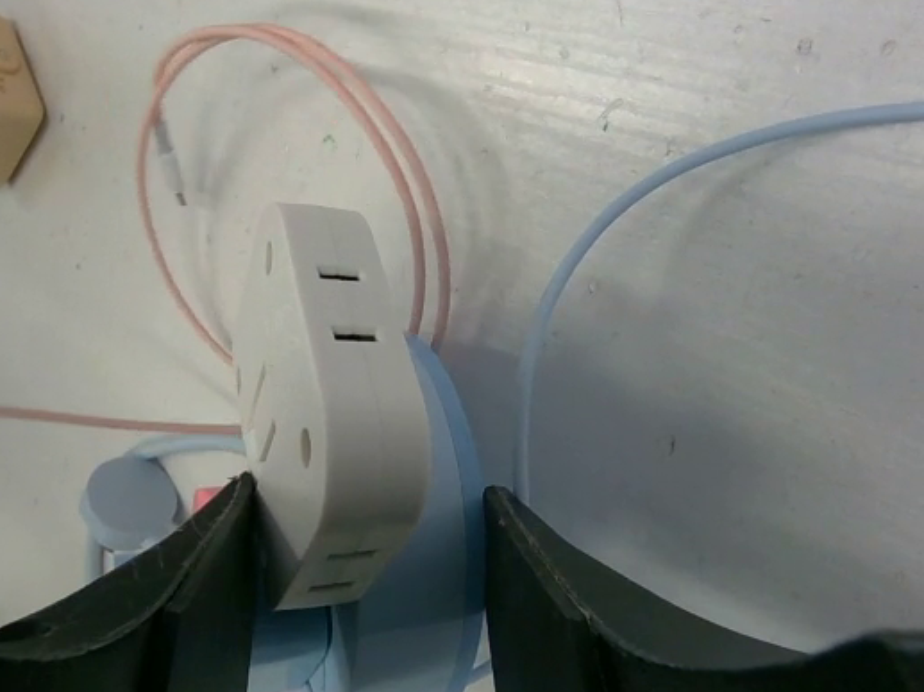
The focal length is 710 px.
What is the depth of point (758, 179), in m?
0.144
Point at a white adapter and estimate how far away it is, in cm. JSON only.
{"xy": [336, 424], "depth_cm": 9.7}
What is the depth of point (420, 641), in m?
0.136
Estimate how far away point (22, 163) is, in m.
0.330
